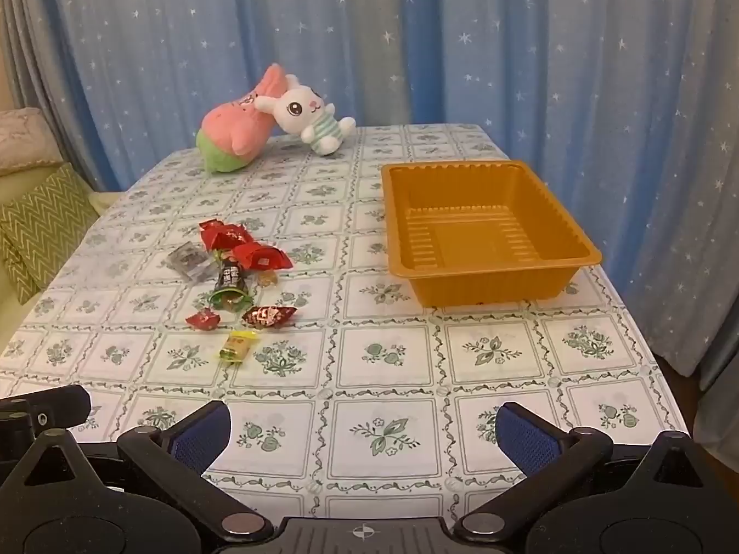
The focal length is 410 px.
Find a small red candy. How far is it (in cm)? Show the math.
Pixel: (264, 317)
Opposite edges: (243, 316), (291, 316)
Size in the image = 291 - 243 = 48 px
True size ≈ 5.0 cm
Depth = focal length * true size / size in the image = 410 * 5.0 / 48 = 42.7 cm
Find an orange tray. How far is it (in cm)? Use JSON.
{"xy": [474, 233], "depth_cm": 51.7}
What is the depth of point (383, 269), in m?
0.472
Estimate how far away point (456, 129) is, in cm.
85.6
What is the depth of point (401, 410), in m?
0.327
